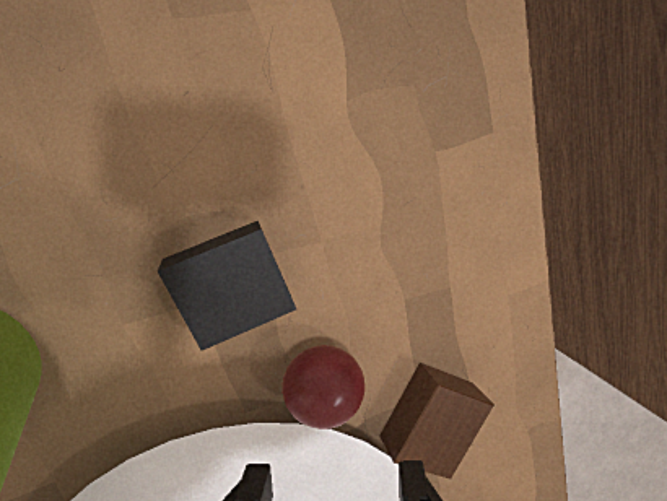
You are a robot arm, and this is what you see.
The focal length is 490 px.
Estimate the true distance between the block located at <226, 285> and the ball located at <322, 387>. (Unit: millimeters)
58 millimeters
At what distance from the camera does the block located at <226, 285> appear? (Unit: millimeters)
202 millimeters
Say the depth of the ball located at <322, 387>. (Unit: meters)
0.205 meters
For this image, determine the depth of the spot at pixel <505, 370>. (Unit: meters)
0.266 meters
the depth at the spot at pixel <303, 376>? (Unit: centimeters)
20.8 centimeters
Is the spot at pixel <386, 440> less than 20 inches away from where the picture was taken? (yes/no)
yes
